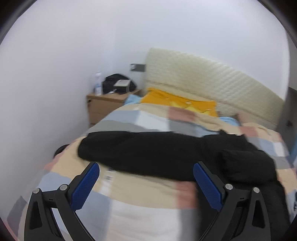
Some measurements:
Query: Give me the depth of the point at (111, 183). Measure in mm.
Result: 299 millimetres
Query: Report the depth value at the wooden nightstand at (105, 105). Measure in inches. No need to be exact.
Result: 36 inches
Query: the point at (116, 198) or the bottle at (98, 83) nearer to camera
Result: The point at (116, 198)
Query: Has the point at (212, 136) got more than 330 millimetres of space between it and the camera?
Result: Yes
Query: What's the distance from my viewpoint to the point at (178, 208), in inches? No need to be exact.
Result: 10 inches
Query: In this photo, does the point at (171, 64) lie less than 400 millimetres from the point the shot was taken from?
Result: No
